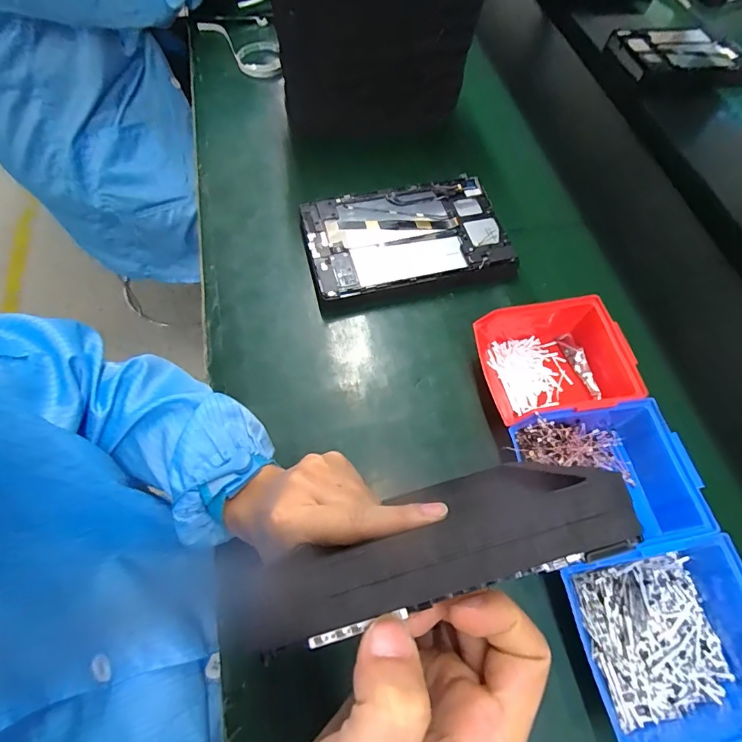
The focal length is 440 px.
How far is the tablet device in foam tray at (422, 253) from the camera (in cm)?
54.6
